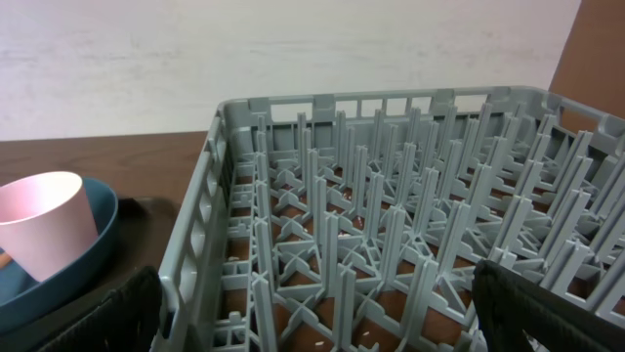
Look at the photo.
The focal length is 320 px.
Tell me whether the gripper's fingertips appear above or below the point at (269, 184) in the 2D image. The gripper's fingertips appear below the point at (269, 184) in the 2D image.
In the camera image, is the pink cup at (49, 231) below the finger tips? No.
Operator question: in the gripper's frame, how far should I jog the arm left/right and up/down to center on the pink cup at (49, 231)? Move 21.1cm left and 7.6cm down.
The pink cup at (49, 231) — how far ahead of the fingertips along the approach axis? I'd say 13.8cm.
